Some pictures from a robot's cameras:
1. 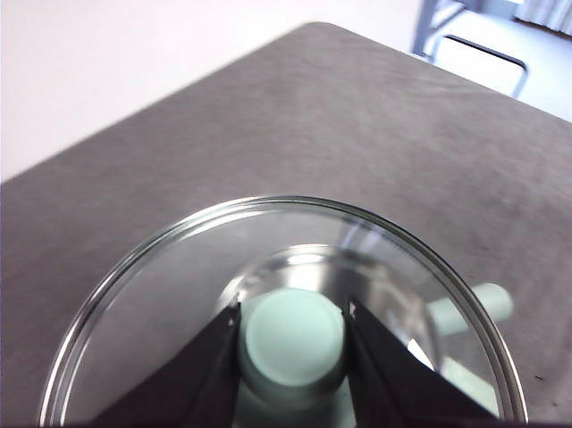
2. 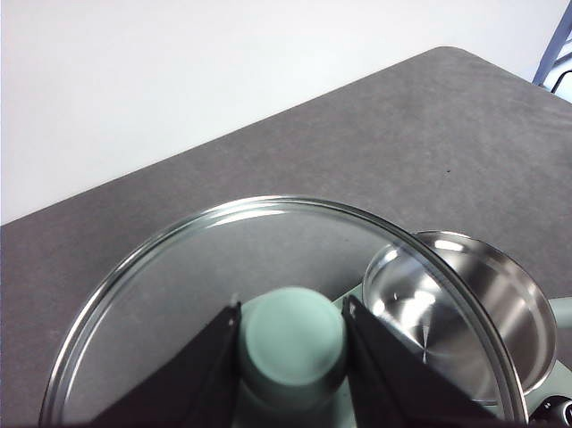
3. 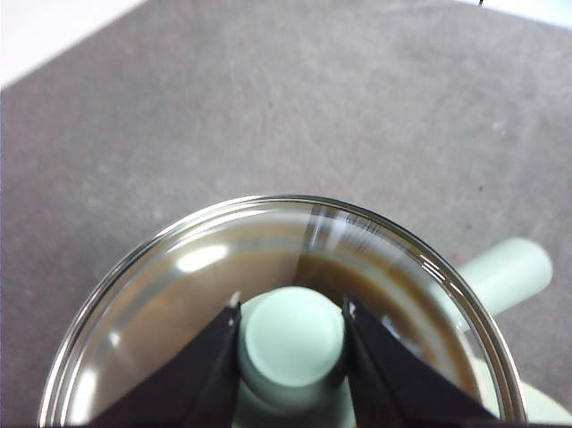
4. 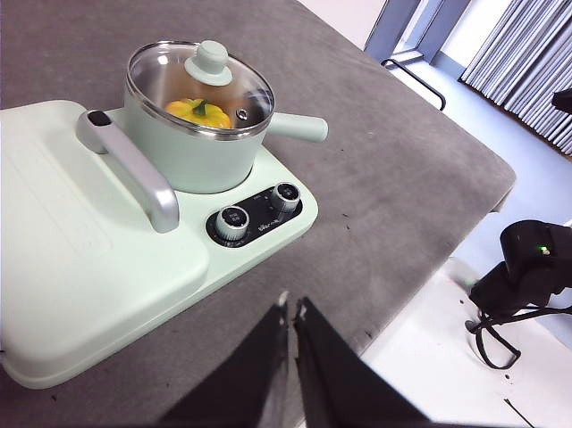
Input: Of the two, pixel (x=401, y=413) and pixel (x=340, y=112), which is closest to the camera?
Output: pixel (x=401, y=413)
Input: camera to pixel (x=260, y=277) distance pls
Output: 47.8 cm
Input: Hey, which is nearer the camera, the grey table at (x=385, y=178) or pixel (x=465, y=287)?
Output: pixel (x=465, y=287)
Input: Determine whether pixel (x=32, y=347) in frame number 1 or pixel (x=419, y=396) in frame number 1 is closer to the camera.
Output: pixel (x=419, y=396) in frame number 1
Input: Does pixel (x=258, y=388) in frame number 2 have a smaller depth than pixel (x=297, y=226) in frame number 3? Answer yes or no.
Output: yes
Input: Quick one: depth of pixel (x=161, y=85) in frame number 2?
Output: 57.5 cm
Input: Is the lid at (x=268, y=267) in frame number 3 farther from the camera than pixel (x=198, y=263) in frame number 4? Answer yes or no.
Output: no
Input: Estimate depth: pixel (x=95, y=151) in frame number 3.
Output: 42.0 cm
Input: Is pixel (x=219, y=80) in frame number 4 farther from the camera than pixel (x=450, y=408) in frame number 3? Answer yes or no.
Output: yes
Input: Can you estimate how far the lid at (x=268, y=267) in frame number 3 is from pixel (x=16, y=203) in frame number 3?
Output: 32.3 cm
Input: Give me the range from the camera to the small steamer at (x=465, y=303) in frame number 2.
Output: 15.5 cm
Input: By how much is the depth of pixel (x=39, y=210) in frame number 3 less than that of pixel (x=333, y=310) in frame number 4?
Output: 10.8 cm
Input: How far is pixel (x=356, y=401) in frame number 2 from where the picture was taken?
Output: 10.3 cm
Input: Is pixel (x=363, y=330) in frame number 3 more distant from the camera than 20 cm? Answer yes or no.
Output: no
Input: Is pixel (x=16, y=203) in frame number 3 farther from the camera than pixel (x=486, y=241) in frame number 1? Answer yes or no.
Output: no
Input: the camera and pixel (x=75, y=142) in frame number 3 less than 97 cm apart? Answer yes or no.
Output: yes
